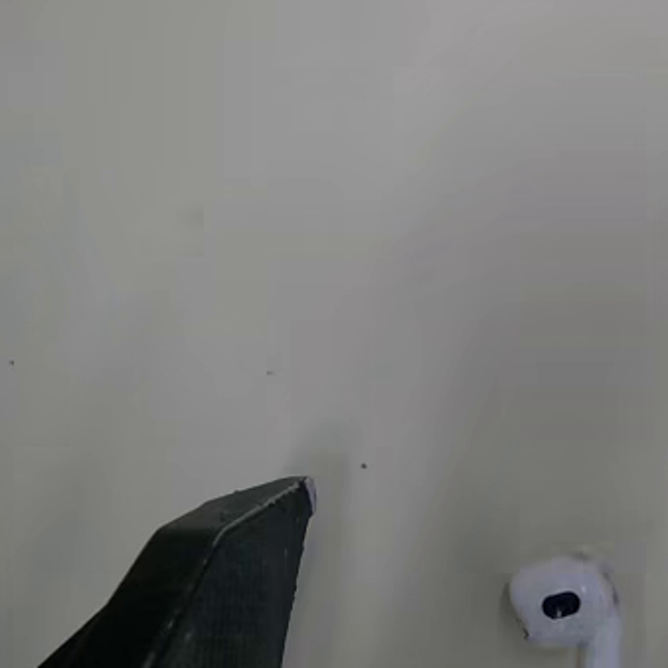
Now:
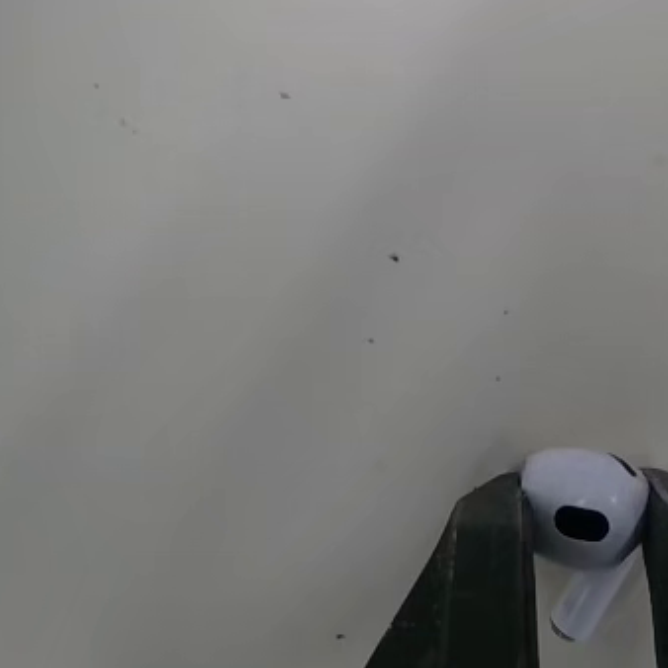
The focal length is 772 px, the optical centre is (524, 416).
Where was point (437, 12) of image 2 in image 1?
[389, 268]
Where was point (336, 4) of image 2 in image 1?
[315, 274]
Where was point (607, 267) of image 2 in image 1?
[545, 426]
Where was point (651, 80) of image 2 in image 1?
[551, 289]
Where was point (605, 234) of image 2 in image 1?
[539, 402]
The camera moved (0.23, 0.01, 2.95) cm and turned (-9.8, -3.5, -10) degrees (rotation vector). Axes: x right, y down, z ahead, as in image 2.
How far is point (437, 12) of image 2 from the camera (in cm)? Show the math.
Same point in image 1: (389, 268)
Lens distortion: small
With the camera's turn undone = (389, 268) rotated by (9.8, 3.5, 10) degrees = (472, 109)
Shift in y = 109 − 12 = 97 px
Pixels from centre = 109 − 416 = -307 px
Depth = (focal length × move down − pixels from centre × move ahead) / shift = (772 × 0.01 − (-307) × 2.95) / 97 = (7.72 − (-905.65)) / 97 = 913.37 / 97 = 9.4 cm
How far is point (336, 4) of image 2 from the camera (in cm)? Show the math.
Same point in image 1: (315, 274)
Lens distortion: small
With the camera's turn undone = (315, 274) rotated by (9.8, 3.5, 10) degrees = (396, 103)
Shift in y = 103 − 4 = 99 px
Pixels from centre = 103 − 416 = -313 px
Depth = (focal length × move down − pixels from centre × move ahead) / shift = (772 × 0.01 − (-313) × 2.95) / 99 = (7.72 − (-923.35)) / 99 = 931.07 / 99 = 9.4 cm
